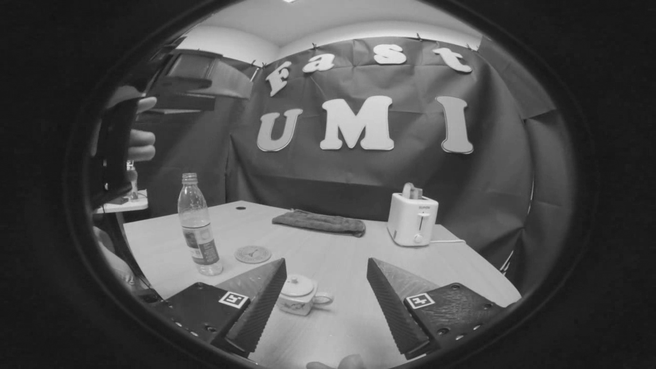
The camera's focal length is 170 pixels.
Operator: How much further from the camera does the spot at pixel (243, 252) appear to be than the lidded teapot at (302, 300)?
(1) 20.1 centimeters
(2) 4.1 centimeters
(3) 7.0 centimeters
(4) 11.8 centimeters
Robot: 1
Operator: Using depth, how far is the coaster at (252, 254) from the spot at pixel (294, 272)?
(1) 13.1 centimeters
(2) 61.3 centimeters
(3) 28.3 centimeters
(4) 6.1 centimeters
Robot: 1
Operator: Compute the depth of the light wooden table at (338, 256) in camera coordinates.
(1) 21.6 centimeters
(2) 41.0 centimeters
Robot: 2
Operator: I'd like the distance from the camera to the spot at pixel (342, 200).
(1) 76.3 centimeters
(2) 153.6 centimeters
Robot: 1
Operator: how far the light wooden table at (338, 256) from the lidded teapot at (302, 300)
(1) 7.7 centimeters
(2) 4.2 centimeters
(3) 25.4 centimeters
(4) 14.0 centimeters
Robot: 3
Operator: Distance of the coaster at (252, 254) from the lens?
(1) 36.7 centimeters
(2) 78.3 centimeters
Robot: 1
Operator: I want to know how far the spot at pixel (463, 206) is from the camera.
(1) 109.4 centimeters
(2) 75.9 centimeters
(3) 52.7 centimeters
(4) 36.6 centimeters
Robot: 3
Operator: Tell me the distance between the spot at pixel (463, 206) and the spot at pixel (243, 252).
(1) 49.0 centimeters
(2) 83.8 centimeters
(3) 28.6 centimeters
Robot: 2
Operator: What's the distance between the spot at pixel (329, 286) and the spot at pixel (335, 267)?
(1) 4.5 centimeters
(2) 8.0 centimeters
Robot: 2
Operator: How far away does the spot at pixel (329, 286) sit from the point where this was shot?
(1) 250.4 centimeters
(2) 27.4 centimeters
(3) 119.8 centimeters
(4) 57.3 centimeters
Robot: 2
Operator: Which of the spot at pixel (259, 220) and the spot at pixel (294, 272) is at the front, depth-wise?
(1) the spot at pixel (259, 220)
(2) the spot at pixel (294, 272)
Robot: 2
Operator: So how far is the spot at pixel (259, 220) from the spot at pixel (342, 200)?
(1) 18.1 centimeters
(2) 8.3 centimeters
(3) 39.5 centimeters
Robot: 3
